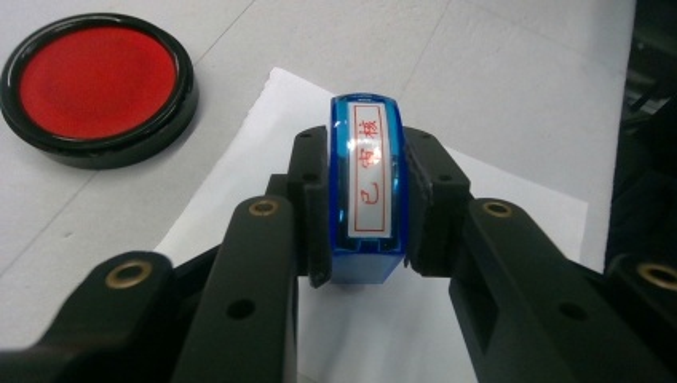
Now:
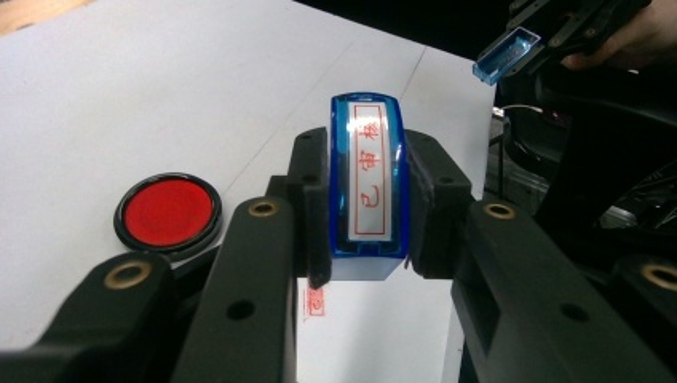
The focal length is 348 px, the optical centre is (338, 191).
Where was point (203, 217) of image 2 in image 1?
[159, 93]
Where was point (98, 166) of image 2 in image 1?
out of view
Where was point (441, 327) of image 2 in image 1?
hidden
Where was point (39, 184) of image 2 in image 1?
out of view
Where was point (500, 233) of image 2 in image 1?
on the gripper
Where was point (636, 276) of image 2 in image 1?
on the gripper
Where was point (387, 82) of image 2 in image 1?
out of view
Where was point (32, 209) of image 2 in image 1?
out of view
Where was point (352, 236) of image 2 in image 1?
moved
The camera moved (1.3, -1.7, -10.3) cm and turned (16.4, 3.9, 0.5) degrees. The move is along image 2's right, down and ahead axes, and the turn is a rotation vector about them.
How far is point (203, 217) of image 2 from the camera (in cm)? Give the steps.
Same point in image 1: (159, 93)
Lens distortion: small
Corrected for the turn = (159, 93) rotated by (-16.4, -3.9, -0.5) degrees = (135, 195)
Disparity in x = 135 - 203 = -68 px
Pixels from centre = 135 - 338 = -203 px
Depth = (focal length · move right - pixels from centre · move ahead) / disparity = (348 · 1.3 - (-203) · (-10.3)) / (-68) = (452.4 - 2090.9) / (-68) = -1638.5 / (-68) = 24.1 cm
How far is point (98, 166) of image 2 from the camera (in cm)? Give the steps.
Same point in image 1: out of view, so can't triangulate
Depth ≈ 26.7 cm
